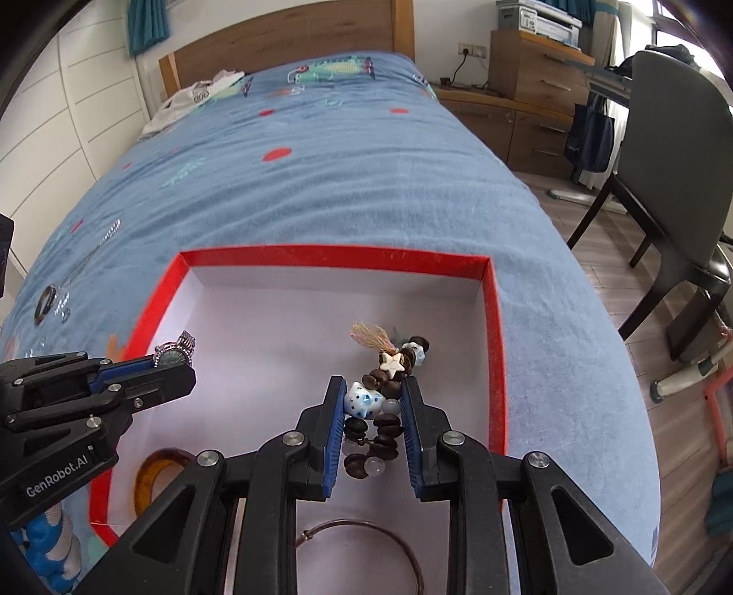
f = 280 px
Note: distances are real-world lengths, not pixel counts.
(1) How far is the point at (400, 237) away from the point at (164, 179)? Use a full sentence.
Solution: The real-world distance between the point at (400, 237) and the point at (164, 179) is approximately 47.1 centimetres.
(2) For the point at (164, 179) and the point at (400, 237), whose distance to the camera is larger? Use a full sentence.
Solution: Of the point at (164, 179) and the point at (400, 237), the more distant from the viewpoint is the point at (164, 179).
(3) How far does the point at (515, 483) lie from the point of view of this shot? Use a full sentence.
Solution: The distance from the camera to the point at (515, 483) is 6.2 centimetres.
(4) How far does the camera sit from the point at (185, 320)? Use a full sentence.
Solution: The point at (185, 320) has a depth from the camera of 17.4 centimetres.
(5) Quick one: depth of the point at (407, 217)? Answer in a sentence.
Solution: The distance from the camera to the point at (407, 217) comes out to 22.2 centimetres.
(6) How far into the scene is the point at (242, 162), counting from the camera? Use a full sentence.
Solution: The distance from the camera to the point at (242, 162) is 34.9 centimetres.
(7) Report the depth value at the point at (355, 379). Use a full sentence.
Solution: Seen from the camera, the point at (355, 379) lies at a depth of 14.6 centimetres.
